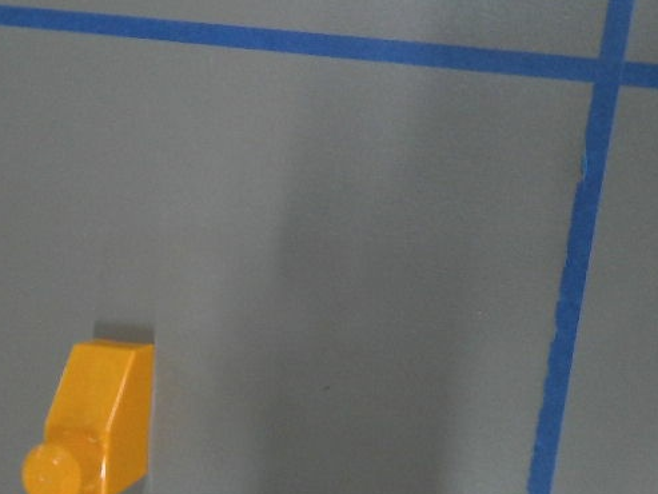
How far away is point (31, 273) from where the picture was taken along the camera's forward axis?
30.7 cm

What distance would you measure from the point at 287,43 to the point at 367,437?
18.3cm

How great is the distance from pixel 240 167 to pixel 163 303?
7.5 cm

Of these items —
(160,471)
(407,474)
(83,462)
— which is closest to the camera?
(83,462)

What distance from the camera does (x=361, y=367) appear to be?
0.28 metres

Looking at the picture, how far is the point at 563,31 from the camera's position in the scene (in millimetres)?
262

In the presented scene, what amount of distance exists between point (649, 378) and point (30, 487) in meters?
0.26

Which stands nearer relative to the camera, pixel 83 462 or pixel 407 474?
pixel 83 462

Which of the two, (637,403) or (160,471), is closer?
(637,403)

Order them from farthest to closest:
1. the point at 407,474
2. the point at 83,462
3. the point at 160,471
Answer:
the point at 160,471
the point at 407,474
the point at 83,462

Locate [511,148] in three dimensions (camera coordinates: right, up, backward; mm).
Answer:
(78, 42, -266)

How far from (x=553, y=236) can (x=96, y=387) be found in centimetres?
20.9

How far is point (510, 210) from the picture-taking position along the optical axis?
10.47 inches

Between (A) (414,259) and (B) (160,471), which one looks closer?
(A) (414,259)

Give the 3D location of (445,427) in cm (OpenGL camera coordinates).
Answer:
(5.1, -8.0, -27.0)

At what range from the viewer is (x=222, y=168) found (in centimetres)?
29.0

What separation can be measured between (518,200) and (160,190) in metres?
0.16

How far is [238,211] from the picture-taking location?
288 mm

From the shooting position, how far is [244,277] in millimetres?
287

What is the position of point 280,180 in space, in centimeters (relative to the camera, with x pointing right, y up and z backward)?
(-2.2, 3.0, -28.4)

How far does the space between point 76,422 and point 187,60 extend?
0.560ft

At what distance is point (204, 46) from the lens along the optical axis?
0.956 feet

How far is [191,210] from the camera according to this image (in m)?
0.29
